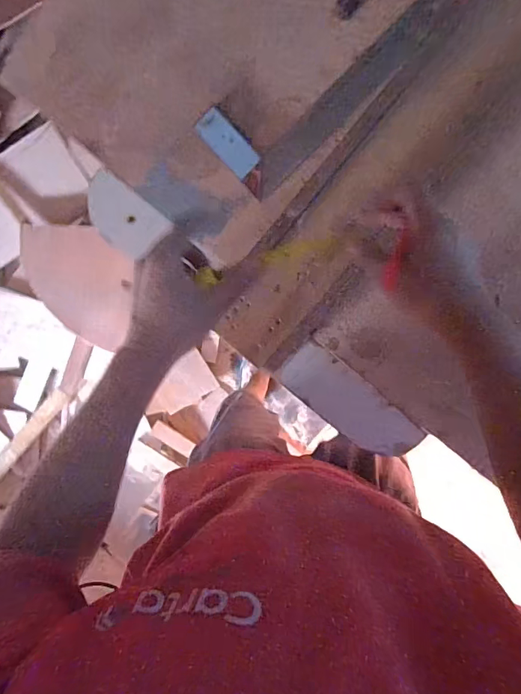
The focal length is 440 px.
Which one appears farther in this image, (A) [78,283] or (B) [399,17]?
(A) [78,283]

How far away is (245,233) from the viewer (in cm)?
56.2

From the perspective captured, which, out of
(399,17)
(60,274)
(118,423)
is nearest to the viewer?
(118,423)

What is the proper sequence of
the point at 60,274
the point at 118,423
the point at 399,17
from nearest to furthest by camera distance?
1. the point at 118,423
2. the point at 399,17
3. the point at 60,274

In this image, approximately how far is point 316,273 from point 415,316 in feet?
0.459

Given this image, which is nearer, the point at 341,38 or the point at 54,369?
the point at 341,38

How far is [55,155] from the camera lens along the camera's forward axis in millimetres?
1301

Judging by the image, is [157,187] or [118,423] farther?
[157,187]

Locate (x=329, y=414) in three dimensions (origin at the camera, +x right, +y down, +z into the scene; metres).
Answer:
(0.091, 0.091, 0.597)

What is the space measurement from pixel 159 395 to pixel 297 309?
3.000ft

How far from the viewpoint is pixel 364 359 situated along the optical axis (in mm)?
588

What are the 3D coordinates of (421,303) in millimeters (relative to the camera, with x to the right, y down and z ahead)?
(205, -55, 581)

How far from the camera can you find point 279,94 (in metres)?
0.560

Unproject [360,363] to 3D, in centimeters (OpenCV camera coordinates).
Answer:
(13.0, 2.2, 58.9)

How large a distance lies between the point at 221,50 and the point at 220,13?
4.2 centimetres

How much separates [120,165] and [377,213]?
1.076 feet

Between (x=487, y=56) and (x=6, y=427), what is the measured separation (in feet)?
5.155

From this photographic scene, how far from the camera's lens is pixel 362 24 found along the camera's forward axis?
54.3 cm

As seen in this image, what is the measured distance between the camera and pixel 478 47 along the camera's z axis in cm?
52.9

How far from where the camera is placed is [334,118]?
1.791 feet

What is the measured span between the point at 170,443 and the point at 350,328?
989mm

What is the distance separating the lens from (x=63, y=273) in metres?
1.263

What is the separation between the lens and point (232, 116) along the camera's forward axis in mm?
560
